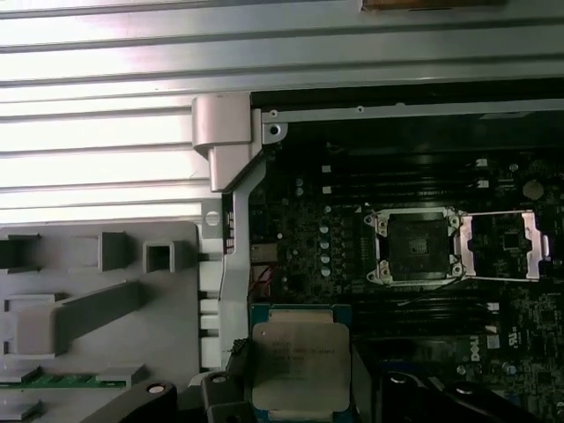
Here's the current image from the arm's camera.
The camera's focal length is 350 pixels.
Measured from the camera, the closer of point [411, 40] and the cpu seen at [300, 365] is the cpu seen at [300, 365].
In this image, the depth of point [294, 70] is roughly 0.376 m.
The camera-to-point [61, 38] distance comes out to 0.388 m.
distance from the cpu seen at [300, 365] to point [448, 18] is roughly 0.395 m
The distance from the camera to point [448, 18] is 0.373 m.
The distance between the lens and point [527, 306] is 0.336 m.
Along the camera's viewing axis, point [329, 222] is 0.345 m out.
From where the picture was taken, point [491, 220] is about 0.341 m away.
